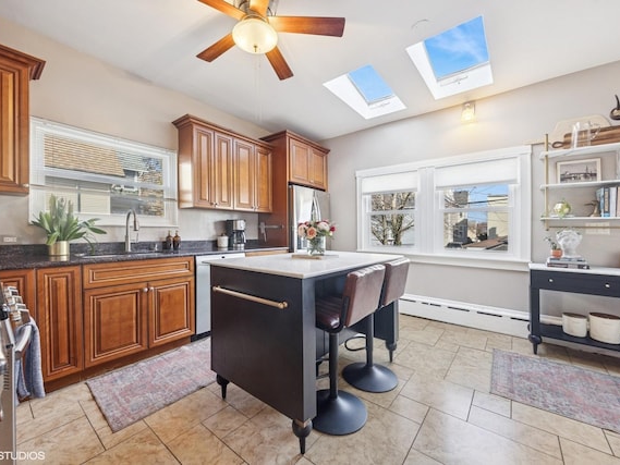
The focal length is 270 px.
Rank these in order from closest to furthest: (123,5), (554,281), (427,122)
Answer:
(123,5) < (554,281) < (427,122)

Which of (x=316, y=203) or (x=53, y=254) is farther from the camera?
(x=316, y=203)

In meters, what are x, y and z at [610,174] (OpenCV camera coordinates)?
(2.88, -0.55, 2.69)

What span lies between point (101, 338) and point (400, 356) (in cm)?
256

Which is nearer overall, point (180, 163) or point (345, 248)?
point (180, 163)

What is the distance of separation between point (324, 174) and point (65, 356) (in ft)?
12.6

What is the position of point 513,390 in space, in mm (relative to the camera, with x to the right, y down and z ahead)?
(1491, 1159, 2041)

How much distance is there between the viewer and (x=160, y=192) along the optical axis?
10.4 feet

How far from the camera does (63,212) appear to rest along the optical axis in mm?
2290

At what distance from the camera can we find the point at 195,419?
1.71 meters

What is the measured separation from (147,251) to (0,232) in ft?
3.65

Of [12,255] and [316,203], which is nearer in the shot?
[12,255]

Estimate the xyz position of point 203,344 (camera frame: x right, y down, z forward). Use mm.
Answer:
(-1100, 1150, 2774)

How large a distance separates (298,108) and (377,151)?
136cm

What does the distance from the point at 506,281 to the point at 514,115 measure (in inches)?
73.9

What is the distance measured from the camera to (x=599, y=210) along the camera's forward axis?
2664 millimetres

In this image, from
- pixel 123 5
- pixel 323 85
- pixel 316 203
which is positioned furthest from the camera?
pixel 316 203

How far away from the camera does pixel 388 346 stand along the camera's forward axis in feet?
8.11

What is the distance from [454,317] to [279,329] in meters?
2.78

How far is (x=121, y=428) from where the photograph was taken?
5.29 ft

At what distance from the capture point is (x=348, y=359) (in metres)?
2.50

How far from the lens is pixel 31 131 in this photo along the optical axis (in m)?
2.29

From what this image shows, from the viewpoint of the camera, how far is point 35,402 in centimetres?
182
